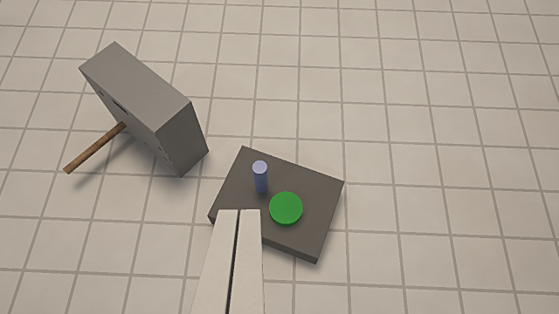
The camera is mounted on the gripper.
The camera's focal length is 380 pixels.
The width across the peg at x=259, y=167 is 1.1 cm.
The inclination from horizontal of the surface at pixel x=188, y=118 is 90 degrees.
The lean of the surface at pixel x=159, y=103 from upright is 90 degrees.
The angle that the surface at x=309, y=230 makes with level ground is 0 degrees.
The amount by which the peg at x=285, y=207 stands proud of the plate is 0.9 cm.
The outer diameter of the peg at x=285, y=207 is 2.7 cm.
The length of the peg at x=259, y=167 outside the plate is 3.9 cm.
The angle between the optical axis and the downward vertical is 26 degrees.
